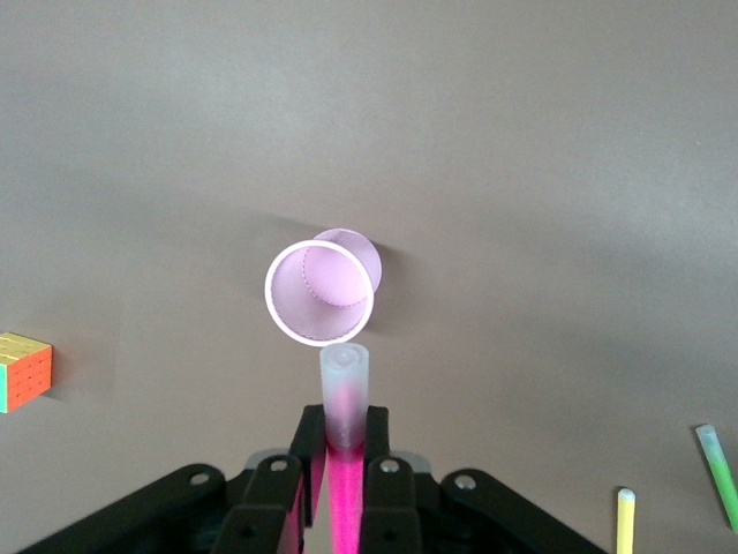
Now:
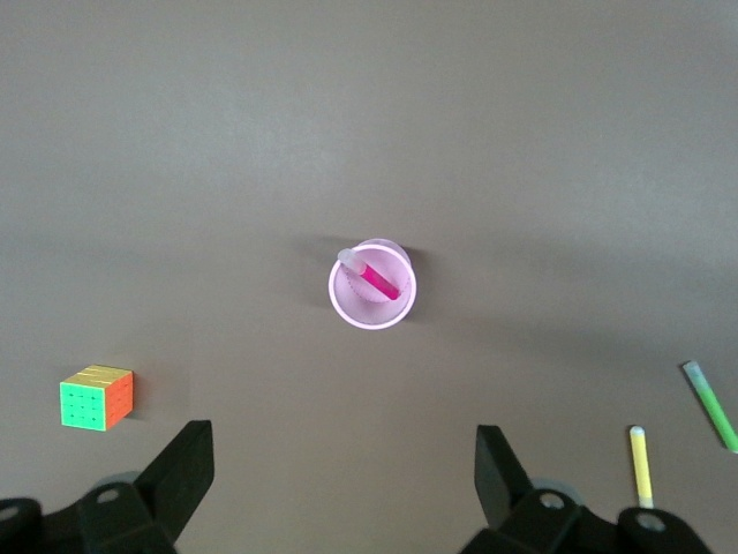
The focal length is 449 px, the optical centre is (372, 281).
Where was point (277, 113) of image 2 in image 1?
[235, 57]
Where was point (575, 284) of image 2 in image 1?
[579, 315]
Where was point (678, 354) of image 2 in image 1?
[692, 414]
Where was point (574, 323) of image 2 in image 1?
[571, 361]
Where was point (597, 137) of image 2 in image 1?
[636, 134]
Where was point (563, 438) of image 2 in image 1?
[537, 489]
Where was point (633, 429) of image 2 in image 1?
[622, 492]
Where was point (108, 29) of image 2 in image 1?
out of view
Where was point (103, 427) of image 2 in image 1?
[4, 408]
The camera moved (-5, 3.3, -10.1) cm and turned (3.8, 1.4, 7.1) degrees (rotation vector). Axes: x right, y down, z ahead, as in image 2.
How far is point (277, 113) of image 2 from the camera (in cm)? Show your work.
Same point in image 1: (235, 57)
Lens distortion: small
Without the rotation = (235, 57) rotated by (-3.8, -1.4, -7.1) degrees = (203, 110)
Disparity in x = 203 - 277 = -74 px
Pixels from centre = 203 - 372 = -169 px
Depth = (focal length × move right - pixels from centre × move ahead) / disparity = (449 × (-5) - (-169) × (-10.1)) / (-74) = (-2245 - 1706.9) / (-74) = -3951.9 / (-74) = 53.4 cm
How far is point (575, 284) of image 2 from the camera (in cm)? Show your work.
Same point in image 1: (579, 315)
Lens distortion: small
Without the rotation = (579, 315) rotated by (-3.8, -1.4, -7.1) degrees = (571, 319)
Disparity in y = 319 - 284 = 35 px
Pixels from centre = 319 - 281 = 38 px
Depth = (focal length × move down - pixels from centre × move ahead) / disparity = (449 × 3.3 - 38 × (-10.1)) / 35 = (1481.7 - (-383.8)) / 35 = 1865.5 / 35 = 53.3 cm
